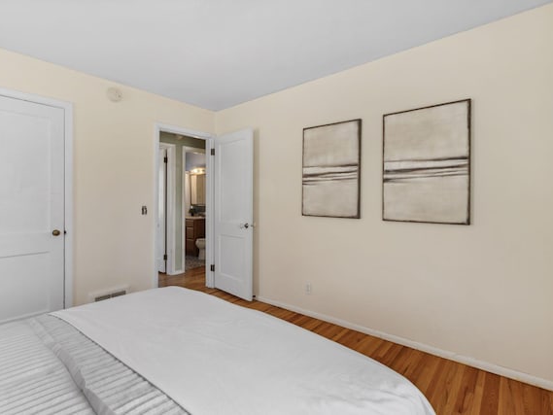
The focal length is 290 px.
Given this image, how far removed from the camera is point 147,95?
3.26m

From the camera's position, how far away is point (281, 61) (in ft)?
8.53

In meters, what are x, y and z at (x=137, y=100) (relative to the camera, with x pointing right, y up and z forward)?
(-1.53, 1.18, 3.18)

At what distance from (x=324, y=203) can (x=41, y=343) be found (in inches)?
91.2

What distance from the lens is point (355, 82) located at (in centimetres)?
272

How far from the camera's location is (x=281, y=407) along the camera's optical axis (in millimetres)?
859

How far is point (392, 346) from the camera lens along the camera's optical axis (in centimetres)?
244

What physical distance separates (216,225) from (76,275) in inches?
64.2

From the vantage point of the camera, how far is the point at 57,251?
2643mm

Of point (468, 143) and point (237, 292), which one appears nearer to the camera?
point (468, 143)

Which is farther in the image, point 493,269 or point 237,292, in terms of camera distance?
point 237,292

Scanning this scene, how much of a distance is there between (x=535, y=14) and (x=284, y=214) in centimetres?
248

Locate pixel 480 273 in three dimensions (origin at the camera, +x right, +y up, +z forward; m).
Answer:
(1.46, -0.47, 2.12)

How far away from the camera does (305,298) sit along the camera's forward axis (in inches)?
122

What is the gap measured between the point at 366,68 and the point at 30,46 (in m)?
2.82

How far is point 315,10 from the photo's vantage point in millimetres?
1915

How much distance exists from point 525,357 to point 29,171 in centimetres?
404

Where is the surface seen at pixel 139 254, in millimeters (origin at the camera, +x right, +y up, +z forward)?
(-1532, -520, 3223)

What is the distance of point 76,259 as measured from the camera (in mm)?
2753

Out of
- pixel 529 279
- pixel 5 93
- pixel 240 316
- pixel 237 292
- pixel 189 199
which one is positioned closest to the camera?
pixel 240 316

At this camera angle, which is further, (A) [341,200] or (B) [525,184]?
(A) [341,200]

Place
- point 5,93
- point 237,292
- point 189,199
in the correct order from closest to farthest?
1. point 5,93
2. point 237,292
3. point 189,199

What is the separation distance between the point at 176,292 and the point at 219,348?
85cm
